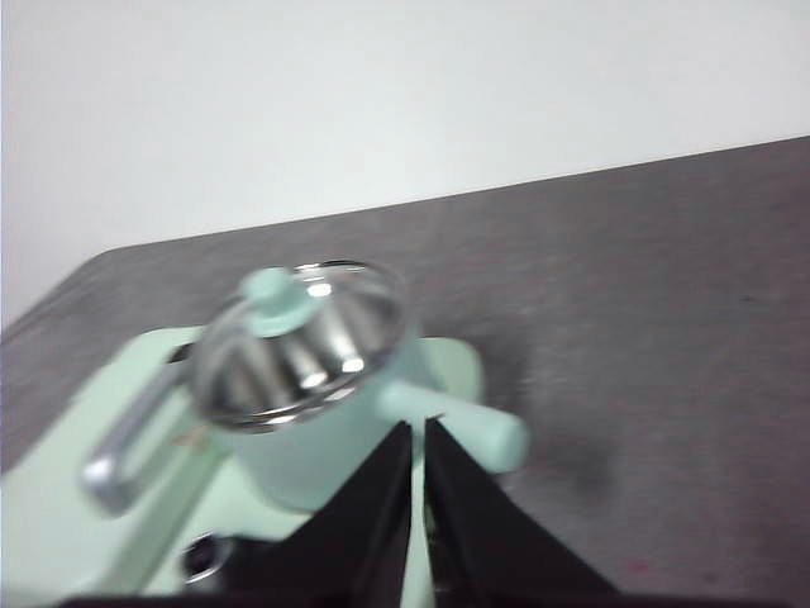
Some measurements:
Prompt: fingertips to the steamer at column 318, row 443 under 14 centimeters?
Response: no

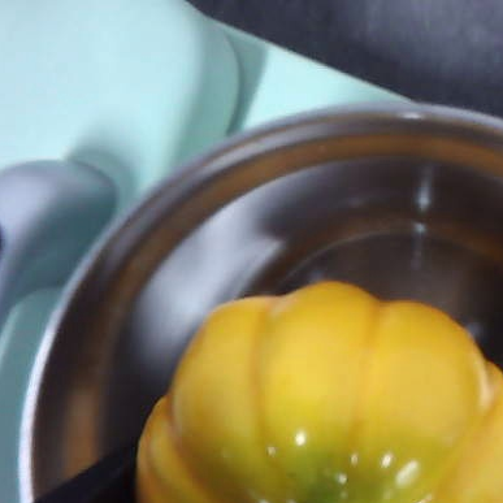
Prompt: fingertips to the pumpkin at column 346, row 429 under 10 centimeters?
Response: yes

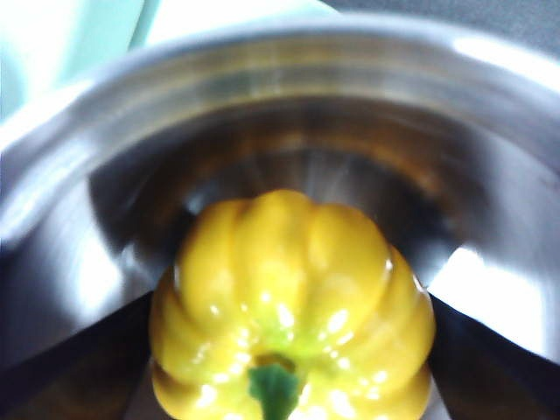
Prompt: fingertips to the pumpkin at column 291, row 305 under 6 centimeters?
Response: yes

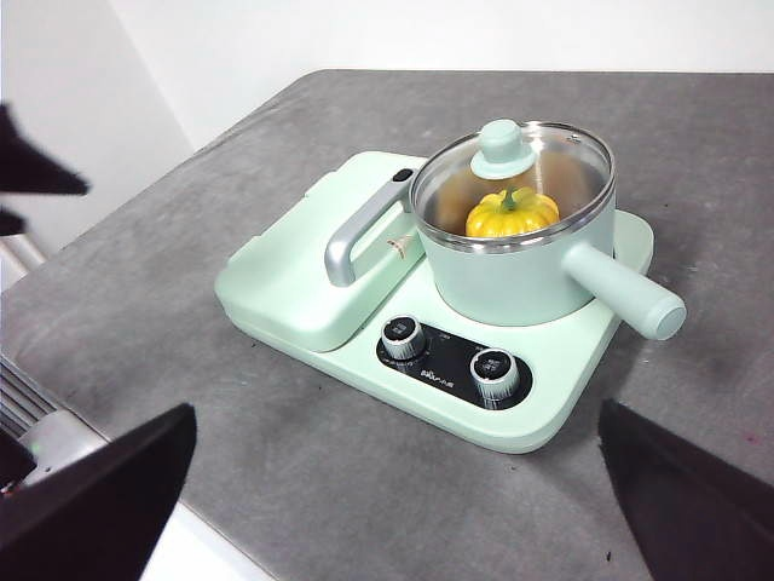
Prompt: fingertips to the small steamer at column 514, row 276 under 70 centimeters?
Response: yes

